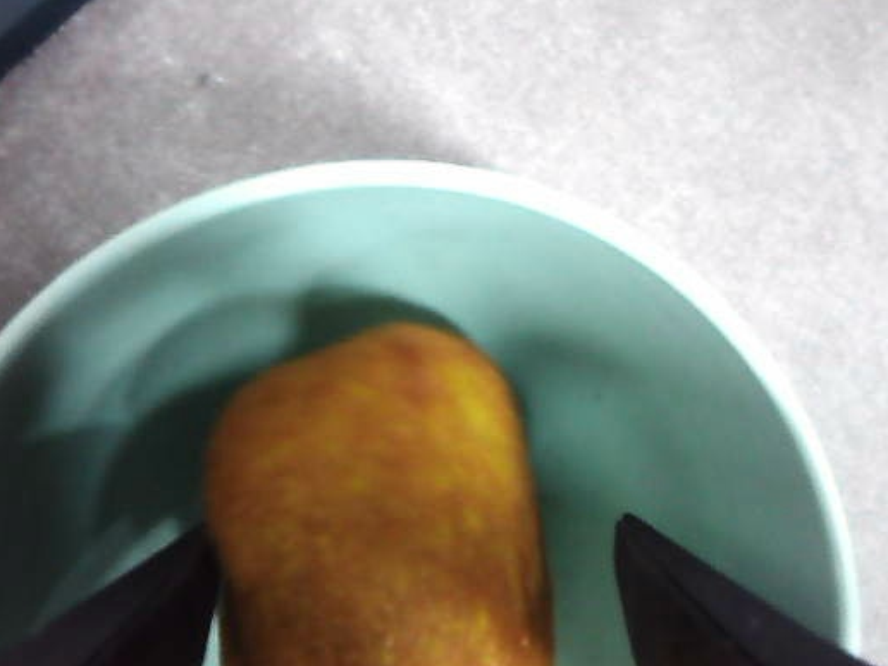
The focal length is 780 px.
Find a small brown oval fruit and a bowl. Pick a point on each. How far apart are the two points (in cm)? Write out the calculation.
Small brown oval fruit: at (386, 627), depth ≈ 9.9 cm
Bowl: at (57, 472), depth ≈ 11.9 cm
Difference in the image plane ≈ 5.3 cm
Depth difference = 11.9 - 9.9 = 2.0 cm
Distance = sqrt(difference in the image plane^2 + depth difference^2) = sqrt(5.3^2 + 2.0^2) = 5.7 cm
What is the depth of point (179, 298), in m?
0.116
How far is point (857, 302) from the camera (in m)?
0.175
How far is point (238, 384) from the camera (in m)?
0.140
